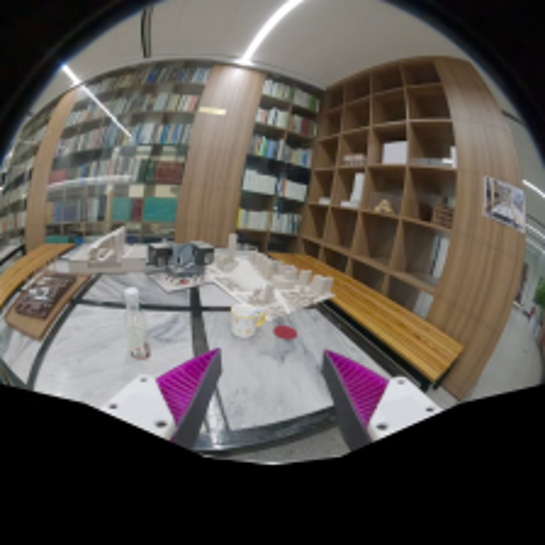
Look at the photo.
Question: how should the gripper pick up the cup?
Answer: grip it gently around the sides, keeping it upright

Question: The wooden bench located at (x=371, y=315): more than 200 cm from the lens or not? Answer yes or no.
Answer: No

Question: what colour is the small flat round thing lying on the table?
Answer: dark red

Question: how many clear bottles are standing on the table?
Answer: there is one clear bottle on the table.

